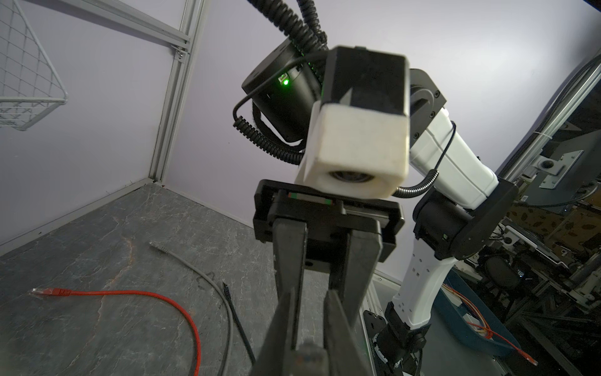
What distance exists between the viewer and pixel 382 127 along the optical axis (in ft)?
0.215

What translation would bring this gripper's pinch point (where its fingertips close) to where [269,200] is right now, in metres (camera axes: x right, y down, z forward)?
(-0.023, -0.041, 0.055)

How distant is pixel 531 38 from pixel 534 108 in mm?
182

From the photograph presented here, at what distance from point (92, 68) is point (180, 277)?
16.25 inches

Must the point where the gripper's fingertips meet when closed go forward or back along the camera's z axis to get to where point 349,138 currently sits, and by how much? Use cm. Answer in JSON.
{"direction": "back", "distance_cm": 2.7}

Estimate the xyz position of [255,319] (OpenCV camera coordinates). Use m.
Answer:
(-0.102, 0.264, 0.445)

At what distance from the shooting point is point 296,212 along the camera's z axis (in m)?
0.132

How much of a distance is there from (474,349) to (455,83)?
31.24 inches

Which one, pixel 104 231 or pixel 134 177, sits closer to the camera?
pixel 104 231

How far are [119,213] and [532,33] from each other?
1.153 m

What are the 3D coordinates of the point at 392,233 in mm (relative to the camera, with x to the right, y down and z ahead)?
(64, 33, 152)

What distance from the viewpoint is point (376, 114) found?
0.065m

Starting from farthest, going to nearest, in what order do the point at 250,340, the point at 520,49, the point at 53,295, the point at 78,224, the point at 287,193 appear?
the point at 520,49 > the point at 78,224 > the point at 250,340 > the point at 53,295 > the point at 287,193

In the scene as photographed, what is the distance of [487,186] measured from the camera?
30.7 cm

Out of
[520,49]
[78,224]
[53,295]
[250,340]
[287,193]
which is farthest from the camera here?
[520,49]

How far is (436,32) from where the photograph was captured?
1.898 feet

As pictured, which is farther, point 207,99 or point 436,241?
point 207,99

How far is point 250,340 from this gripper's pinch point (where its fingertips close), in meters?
0.400

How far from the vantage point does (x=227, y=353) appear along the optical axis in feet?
1.211

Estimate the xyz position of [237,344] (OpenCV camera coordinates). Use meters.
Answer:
(-0.123, 0.275, 0.390)

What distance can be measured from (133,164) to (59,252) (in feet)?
0.947

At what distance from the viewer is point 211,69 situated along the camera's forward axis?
2.015 ft

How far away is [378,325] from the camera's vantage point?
587mm

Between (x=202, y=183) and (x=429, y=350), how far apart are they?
33.11 inches

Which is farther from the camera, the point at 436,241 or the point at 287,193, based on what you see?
the point at 436,241

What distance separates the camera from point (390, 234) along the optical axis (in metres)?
0.154

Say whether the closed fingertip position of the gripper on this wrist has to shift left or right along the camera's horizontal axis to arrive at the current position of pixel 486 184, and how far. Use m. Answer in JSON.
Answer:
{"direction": "right", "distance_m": 0.264}
